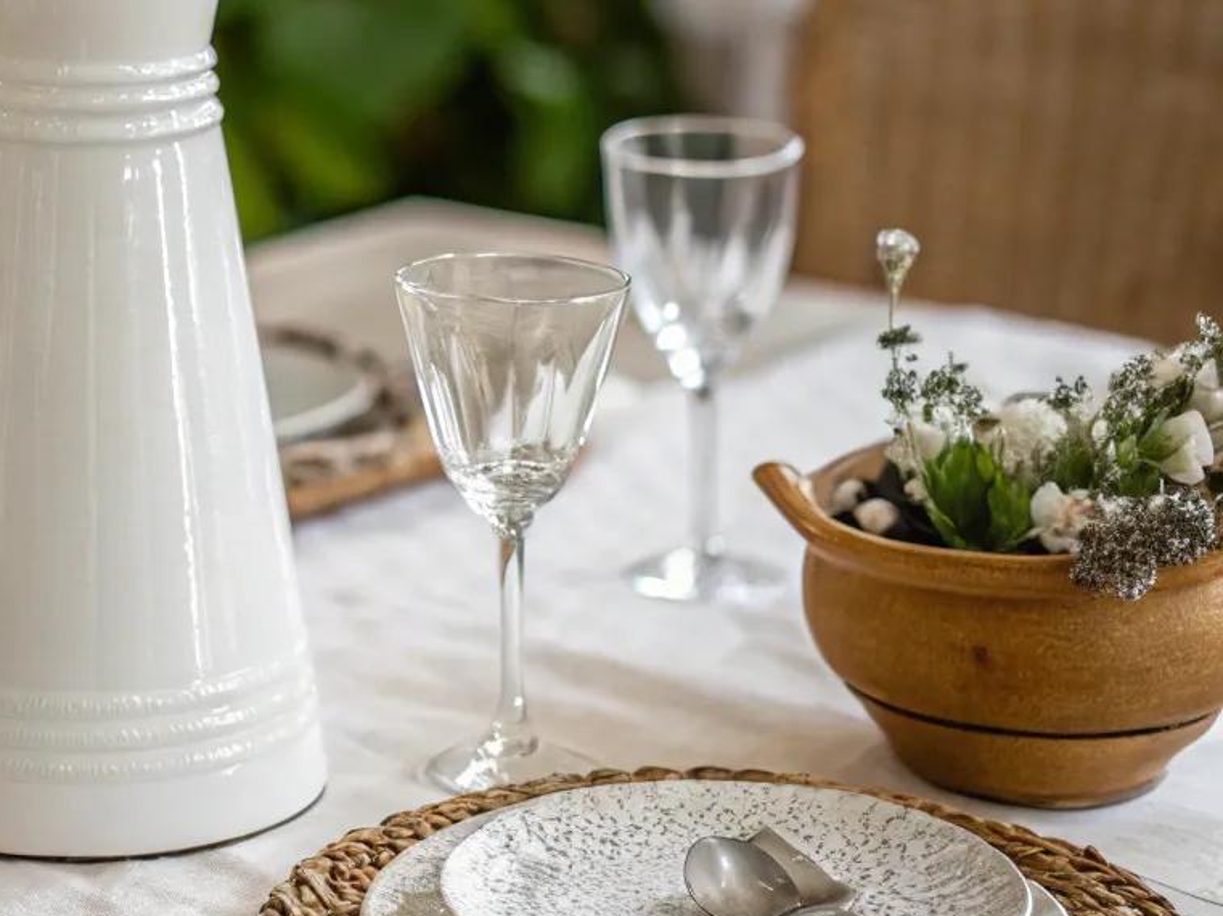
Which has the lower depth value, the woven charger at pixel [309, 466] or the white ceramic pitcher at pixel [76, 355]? white ceramic pitcher
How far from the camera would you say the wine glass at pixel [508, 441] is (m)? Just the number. 1.827
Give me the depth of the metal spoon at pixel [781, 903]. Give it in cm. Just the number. 168.8
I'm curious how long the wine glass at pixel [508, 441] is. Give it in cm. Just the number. 21.0
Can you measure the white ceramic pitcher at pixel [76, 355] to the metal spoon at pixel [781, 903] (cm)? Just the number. 34.5
